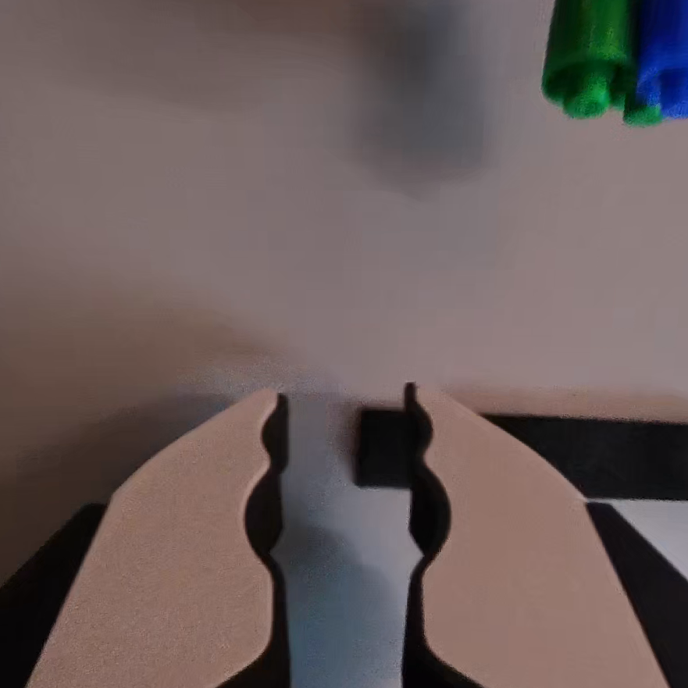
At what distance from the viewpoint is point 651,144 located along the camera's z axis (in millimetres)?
208

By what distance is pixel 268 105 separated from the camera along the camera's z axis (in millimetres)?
189

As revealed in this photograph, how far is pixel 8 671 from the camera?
0.065 meters

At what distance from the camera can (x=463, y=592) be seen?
75 millimetres

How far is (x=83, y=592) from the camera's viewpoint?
7.5cm

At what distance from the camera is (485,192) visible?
0.193 m

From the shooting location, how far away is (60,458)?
0.498ft
